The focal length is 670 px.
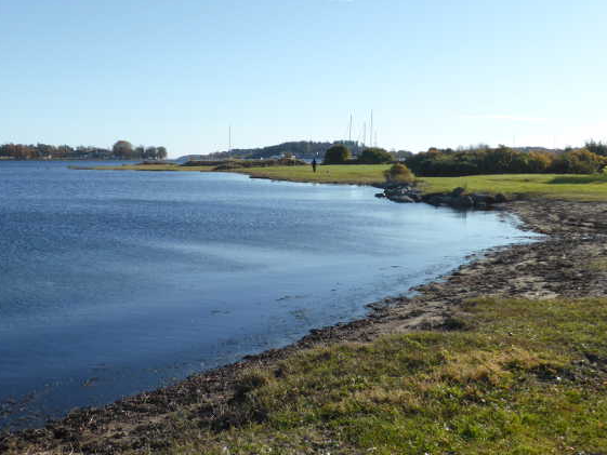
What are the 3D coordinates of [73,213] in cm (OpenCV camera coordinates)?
(-2298, -134, 7048)

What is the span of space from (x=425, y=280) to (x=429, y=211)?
39.8 metres

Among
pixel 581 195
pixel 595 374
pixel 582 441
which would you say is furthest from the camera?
pixel 581 195

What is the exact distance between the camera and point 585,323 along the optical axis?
18.3 metres

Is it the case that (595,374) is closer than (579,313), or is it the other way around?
(595,374)

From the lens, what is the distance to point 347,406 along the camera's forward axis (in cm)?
1309

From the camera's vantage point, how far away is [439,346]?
17044 millimetres

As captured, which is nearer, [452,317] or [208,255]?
[452,317]

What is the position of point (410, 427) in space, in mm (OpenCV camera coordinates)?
(1932, 3598, 11824)

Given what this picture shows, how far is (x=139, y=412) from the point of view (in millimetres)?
15663

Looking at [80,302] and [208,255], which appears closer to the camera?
[80,302]

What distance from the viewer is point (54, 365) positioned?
2055 cm

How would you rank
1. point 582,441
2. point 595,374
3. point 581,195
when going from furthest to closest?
point 581,195, point 595,374, point 582,441

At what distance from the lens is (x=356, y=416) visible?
12.7 metres

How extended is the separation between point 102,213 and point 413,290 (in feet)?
157

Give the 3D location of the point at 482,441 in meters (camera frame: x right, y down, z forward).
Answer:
(3.05, 3.66, 11.11)

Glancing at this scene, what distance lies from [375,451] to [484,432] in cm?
200

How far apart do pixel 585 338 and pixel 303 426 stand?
8.45m

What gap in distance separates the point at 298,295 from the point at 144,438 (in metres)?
16.6

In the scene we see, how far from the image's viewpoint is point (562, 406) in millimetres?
12369

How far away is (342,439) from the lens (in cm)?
1165

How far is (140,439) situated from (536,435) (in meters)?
7.59

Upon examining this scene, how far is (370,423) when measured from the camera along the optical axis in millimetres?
12218
